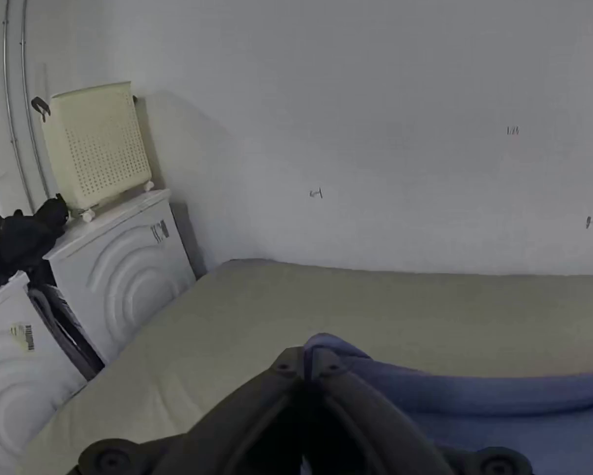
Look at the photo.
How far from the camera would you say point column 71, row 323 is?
698 mm
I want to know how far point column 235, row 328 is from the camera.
746 mm
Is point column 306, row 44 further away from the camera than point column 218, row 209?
nope
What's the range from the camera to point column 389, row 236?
892 mm
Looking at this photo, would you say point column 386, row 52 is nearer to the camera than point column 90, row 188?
yep
